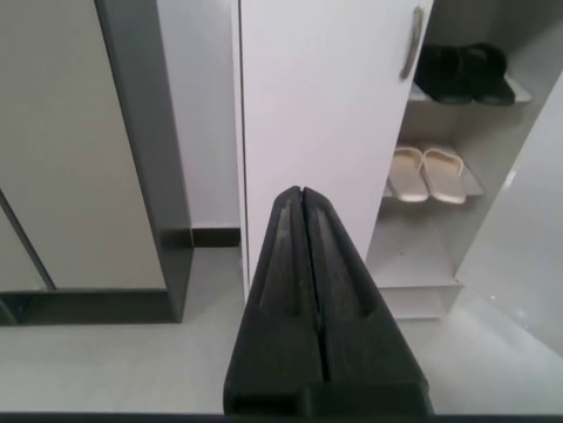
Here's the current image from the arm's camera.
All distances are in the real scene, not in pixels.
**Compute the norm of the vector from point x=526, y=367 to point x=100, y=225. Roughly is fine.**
109 cm

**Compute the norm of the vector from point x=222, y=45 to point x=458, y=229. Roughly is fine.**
72 cm

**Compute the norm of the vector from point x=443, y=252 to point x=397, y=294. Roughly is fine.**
17 cm

